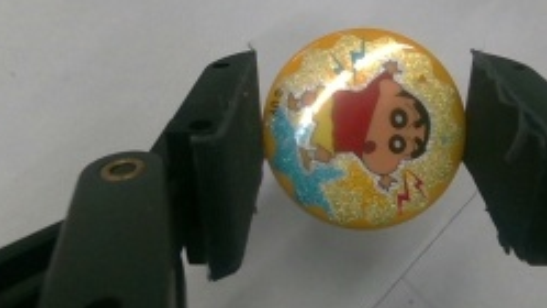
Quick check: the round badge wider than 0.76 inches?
Yes

